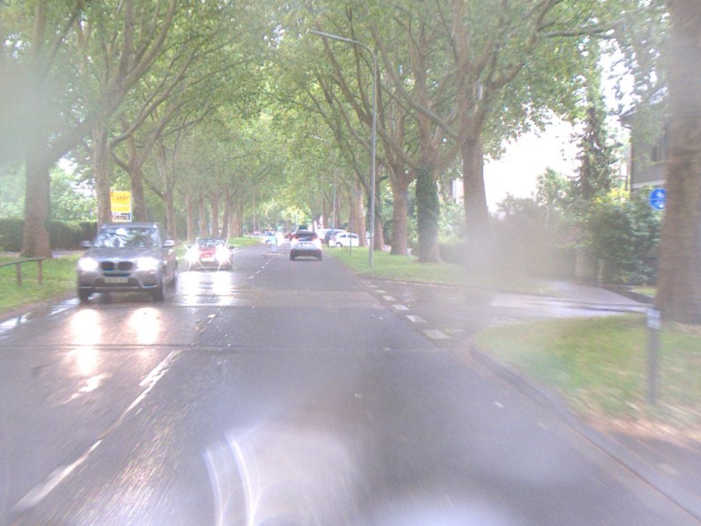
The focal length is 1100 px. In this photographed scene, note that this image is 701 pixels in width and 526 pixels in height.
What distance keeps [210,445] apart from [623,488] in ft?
9.34

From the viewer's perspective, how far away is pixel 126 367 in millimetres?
11776

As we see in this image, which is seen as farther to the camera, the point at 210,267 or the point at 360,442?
the point at 210,267

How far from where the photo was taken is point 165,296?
79.9ft

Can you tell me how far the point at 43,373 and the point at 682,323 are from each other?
10.7m

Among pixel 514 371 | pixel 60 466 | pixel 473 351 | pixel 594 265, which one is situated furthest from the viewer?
pixel 594 265

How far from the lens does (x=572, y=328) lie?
1651 cm

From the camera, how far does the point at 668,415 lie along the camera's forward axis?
8.84 metres

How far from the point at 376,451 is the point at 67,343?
25.3 ft

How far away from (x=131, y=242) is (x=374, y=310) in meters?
6.21

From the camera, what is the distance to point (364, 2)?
32191 millimetres

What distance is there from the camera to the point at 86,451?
748 cm

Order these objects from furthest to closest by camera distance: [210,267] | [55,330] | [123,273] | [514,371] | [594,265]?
[210,267] → [594,265] → [123,273] → [55,330] → [514,371]

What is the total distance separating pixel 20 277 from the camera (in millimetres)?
27133

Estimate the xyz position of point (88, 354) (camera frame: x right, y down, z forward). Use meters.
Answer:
(-3.13, 1.04, 13.08)

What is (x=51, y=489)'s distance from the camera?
6372 millimetres

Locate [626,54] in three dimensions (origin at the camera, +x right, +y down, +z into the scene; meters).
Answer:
(9.03, -6.51, 35.83)

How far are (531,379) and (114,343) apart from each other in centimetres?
590

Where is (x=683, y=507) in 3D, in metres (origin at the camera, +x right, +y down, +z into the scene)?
(1.89, 1.32, 6.29)

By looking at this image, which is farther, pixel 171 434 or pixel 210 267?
pixel 210 267

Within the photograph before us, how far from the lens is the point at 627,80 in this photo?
35.8 m

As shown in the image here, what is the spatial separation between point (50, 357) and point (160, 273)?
1107 cm
